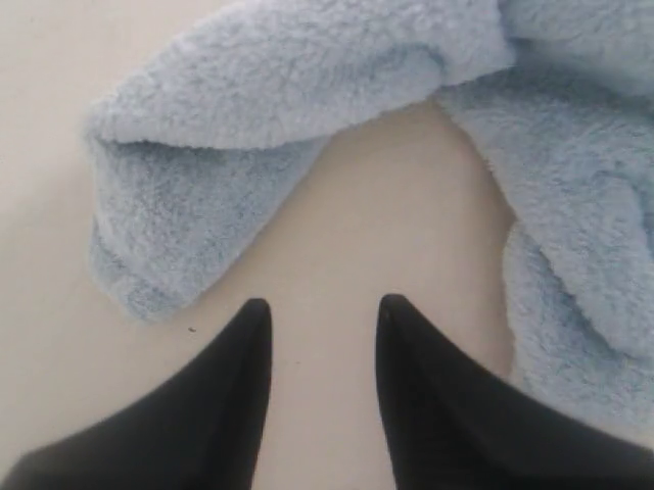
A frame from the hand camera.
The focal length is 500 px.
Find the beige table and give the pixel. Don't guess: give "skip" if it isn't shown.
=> <400, 236>
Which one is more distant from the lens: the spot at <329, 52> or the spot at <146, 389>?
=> spot at <146, 389>
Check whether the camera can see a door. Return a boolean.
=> false
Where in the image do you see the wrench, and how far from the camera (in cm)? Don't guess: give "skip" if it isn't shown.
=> skip
